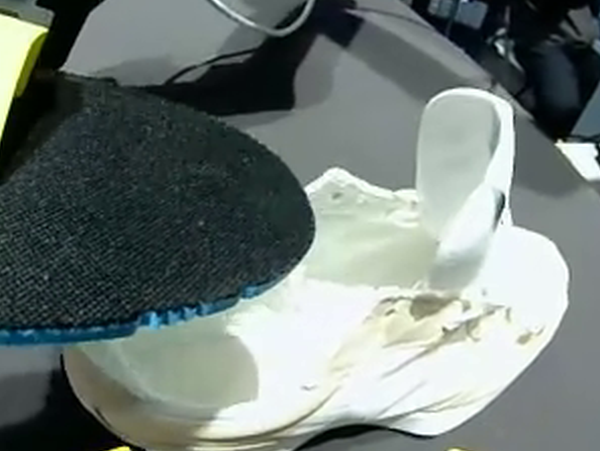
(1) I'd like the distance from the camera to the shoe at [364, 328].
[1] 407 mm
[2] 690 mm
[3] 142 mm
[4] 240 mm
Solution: 3
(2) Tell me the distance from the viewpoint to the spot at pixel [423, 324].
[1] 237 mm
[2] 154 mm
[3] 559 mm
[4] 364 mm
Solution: 2
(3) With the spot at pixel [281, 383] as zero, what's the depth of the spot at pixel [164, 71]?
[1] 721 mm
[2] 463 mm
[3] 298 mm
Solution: 3
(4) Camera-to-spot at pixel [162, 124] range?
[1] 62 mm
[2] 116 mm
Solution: 2
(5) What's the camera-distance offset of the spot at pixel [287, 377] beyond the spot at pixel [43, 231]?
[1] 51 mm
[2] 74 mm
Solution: 2
